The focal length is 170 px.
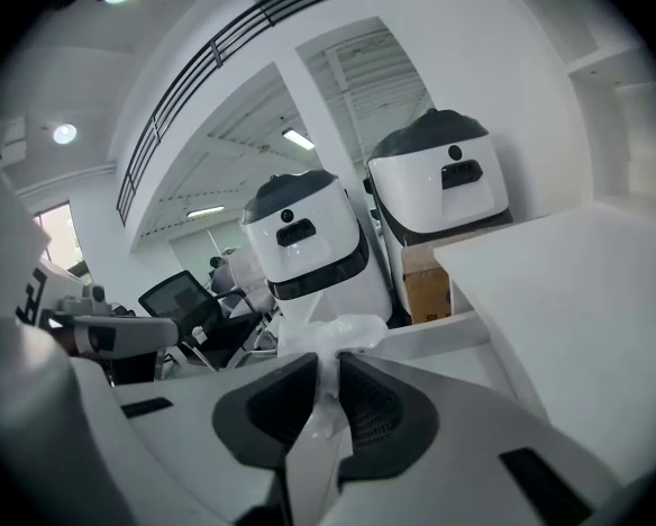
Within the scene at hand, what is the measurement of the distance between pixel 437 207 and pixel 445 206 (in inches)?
1.22

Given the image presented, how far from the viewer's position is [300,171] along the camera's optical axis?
487.8cm

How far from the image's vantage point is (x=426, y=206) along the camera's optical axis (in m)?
0.529

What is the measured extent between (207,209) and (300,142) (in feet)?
10.857

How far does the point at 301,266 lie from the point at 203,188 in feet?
13.822

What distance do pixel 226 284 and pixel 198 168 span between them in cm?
246.9

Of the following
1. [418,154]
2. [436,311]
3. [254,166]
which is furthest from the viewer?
[254,166]

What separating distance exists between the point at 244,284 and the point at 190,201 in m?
3.591

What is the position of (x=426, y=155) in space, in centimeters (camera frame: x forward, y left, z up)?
(46.6, -32.5, 36.2)

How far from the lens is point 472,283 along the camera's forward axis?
148 mm

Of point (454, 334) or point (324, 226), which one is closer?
point (454, 334)

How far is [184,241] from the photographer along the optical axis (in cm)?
463.2

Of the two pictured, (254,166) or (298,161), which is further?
(298,161)

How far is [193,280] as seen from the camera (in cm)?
122.9

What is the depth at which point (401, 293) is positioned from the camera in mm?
881

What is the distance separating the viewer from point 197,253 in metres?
4.910

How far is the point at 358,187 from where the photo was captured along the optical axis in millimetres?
1251

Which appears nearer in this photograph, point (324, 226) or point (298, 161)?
point (324, 226)

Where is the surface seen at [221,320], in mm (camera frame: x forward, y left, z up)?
(1279, 914, -490)

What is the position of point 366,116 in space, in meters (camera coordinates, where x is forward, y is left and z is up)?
(2.998, -0.821, 3.209)

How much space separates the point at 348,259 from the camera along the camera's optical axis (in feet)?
2.367

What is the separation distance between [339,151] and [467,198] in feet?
3.377

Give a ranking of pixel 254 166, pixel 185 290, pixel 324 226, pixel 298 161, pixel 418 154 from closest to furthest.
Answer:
pixel 418 154 → pixel 324 226 → pixel 185 290 → pixel 254 166 → pixel 298 161
